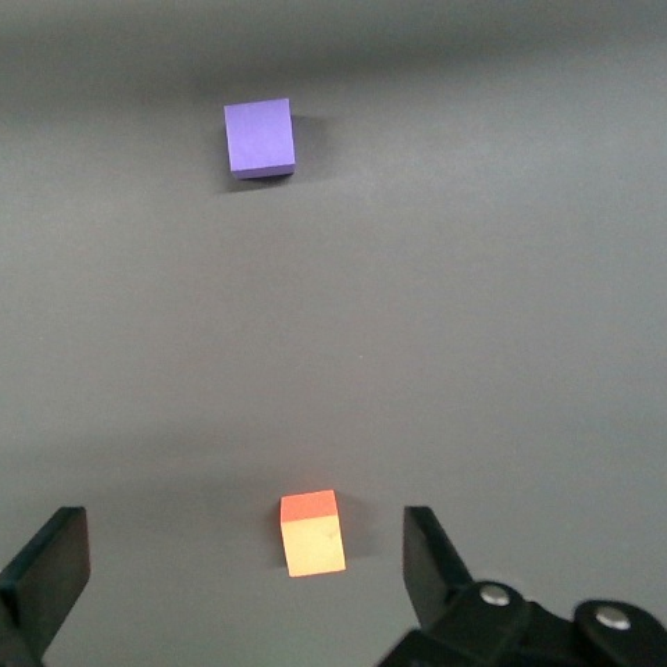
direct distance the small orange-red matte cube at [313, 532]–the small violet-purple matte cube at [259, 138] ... 39.5 cm
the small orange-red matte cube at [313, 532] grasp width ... 6.2 cm
